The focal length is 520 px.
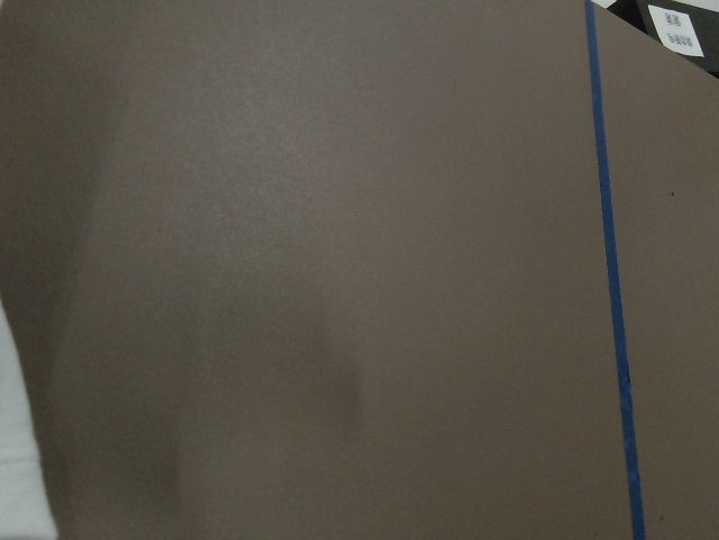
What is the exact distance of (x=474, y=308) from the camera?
25.8 cm

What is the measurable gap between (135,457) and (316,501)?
0.068 meters

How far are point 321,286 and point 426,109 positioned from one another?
0.386 feet

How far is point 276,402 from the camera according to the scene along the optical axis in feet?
0.648

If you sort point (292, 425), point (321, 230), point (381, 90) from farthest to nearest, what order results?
point (381, 90)
point (321, 230)
point (292, 425)

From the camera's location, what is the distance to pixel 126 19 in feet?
0.672

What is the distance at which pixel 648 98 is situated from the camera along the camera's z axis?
388 mm

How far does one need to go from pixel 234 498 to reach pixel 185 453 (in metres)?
0.024

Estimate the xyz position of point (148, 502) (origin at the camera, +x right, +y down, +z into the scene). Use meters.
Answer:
(-0.069, 0.076, 0.169)

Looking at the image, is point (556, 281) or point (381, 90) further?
point (556, 281)

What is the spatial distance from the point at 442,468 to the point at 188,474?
10.8cm

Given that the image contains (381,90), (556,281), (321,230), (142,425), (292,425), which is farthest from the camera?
(556,281)

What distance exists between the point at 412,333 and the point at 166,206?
117mm

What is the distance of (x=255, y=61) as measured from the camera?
0.754 ft

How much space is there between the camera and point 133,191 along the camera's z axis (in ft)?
0.627

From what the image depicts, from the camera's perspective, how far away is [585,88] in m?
0.351

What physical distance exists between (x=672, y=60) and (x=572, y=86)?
148mm

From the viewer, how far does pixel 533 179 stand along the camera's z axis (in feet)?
0.992

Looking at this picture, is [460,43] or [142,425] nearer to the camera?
[142,425]

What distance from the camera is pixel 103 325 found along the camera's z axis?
0.175 meters

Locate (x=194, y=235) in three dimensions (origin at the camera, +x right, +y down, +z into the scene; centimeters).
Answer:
(-6.3, -1.2, 19.8)

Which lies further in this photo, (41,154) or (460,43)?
(460,43)

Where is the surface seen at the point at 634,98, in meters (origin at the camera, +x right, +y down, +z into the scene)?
(0.199, -0.124, 0.378)
